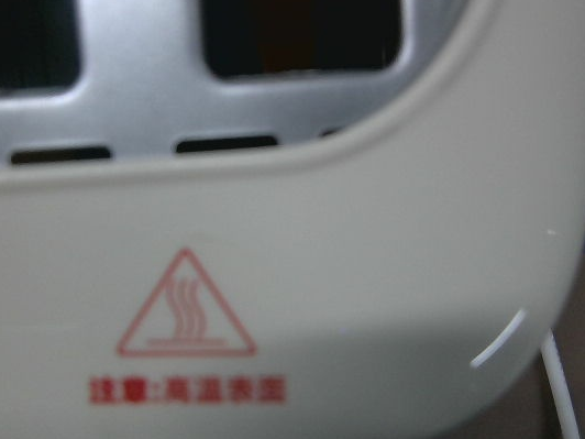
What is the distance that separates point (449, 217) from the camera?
0.066 meters

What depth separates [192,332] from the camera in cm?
6.5

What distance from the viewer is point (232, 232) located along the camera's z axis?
0.214 ft

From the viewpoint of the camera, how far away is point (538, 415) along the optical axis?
0.229 m

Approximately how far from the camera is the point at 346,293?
0.066 m

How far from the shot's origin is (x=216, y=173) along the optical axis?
6.5 centimetres

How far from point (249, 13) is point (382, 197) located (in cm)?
3.3

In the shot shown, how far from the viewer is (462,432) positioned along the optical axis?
0.760 ft

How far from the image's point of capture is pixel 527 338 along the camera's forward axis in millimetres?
69

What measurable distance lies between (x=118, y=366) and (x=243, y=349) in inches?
0.64

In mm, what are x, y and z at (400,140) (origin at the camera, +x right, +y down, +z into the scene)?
(14, -10, 64)

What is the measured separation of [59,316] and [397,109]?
5.1 centimetres

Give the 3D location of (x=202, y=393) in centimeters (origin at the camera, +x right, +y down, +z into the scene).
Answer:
(-1.2, 2.3, 6.6)

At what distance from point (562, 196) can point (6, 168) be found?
73 mm

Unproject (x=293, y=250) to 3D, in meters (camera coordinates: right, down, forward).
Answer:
(0.000, 0.004, 0.065)

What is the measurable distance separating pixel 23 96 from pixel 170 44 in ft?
0.069

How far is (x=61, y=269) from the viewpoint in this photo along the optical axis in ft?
0.214
